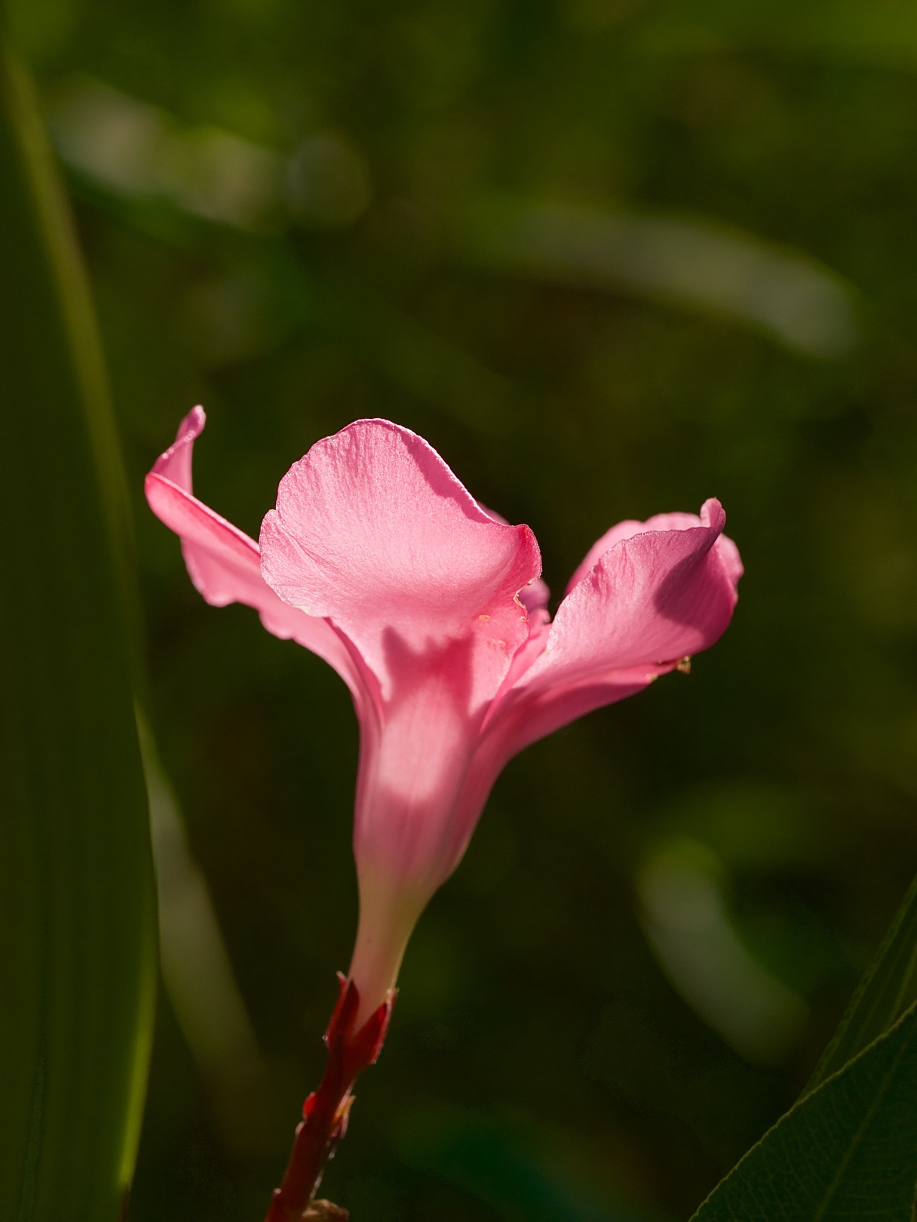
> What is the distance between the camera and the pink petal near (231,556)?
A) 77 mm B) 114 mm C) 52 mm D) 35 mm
B) 114 mm
